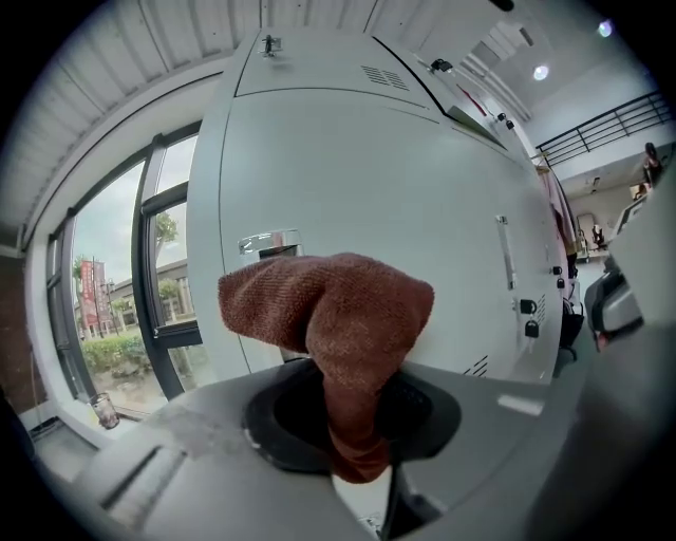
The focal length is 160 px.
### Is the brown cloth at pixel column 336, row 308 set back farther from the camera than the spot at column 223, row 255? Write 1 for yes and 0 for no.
0

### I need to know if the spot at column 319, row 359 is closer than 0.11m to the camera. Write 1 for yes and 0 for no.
1

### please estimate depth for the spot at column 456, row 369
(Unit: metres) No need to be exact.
It's 0.13m away.

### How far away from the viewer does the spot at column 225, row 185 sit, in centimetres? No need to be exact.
Approximately 10cm.

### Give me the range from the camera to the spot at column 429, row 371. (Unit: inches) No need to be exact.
Close to 3in.

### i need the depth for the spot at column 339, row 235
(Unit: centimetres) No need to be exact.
It's roughly 11cm from the lens.

